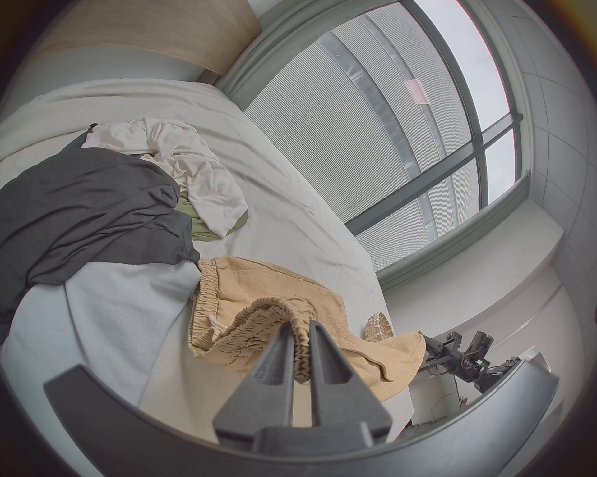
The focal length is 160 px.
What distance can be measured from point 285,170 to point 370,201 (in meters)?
0.917

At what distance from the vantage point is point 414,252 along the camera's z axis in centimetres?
155.9

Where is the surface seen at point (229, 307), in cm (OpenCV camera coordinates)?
(-9.4, 9.4, 20.0)

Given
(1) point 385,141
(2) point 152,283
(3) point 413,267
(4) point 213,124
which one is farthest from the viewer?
(3) point 413,267

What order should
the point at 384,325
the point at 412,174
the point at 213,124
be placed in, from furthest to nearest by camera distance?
the point at 412,174
the point at 384,325
the point at 213,124

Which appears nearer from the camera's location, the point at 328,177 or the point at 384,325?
the point at 384,325

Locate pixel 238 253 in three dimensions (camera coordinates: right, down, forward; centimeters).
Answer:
(-11.8, 2.9, 30.8)

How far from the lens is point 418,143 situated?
1016mm

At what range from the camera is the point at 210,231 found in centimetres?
27.3

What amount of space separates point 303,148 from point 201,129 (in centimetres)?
85.7

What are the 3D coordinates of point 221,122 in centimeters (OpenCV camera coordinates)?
(-30.6, -46.6, 51.8)

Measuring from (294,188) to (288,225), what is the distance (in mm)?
323

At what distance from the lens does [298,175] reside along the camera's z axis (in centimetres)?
100.1

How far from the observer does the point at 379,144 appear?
3.468 feet

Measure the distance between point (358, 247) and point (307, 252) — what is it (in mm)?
917

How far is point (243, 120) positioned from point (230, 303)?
92.7cm

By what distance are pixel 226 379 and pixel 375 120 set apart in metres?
1.480

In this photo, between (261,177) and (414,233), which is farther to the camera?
(414,233)

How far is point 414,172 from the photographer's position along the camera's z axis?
1.173 m

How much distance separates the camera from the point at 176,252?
0.611ft

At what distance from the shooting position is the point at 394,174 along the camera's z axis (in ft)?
3.966

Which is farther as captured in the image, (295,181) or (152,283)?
(295,181)

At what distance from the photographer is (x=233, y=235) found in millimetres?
324
